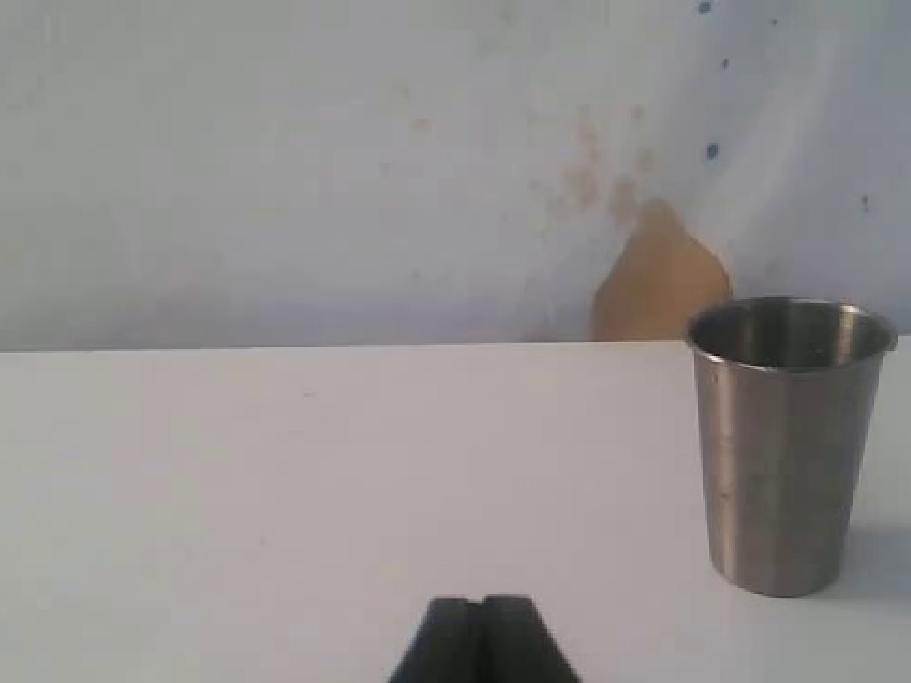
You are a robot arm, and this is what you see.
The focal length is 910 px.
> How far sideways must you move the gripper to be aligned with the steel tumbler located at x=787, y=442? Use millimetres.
right 135
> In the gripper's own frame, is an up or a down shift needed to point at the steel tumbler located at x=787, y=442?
down
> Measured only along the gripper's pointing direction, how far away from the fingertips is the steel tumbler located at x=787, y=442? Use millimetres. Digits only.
256
